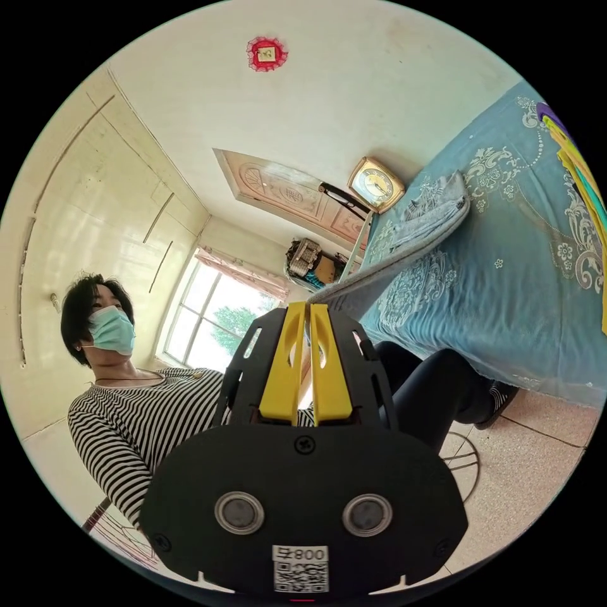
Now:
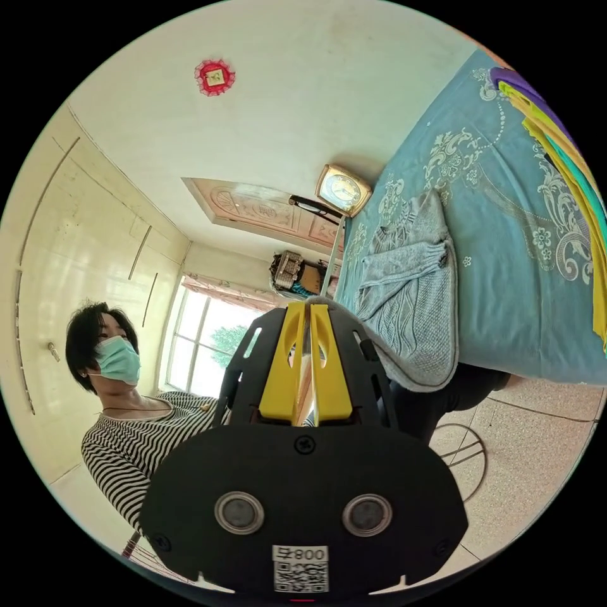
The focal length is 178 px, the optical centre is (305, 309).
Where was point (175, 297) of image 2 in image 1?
[186, 268]
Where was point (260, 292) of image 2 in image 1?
[272, 275]
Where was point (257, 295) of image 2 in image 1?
[269, 278]
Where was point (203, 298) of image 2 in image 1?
[214, 272]
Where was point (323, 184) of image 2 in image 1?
[357, 176]
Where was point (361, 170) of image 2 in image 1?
[397, 168]
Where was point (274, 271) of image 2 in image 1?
[290, 257]
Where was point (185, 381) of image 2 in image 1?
[183, 352]
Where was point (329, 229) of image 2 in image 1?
[352, 223]
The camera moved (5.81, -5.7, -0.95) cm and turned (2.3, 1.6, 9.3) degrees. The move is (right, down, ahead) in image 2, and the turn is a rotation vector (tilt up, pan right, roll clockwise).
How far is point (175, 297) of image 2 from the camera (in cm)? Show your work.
In image 1: (186, 268)
Lens distortion: too large to triangulate
Depth by eye: about 312.6 cm
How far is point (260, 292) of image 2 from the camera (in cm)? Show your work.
In image 1: (272, 275)
Lens distortion: small
Without the rotation = (272, 275) rotated by (-2.3, -1.6, -9.3) degrees = (263, 288)
Shift in y = 288 - 292 = -4 px, too small to triangulate
Depth by eye: about 323.3 cm
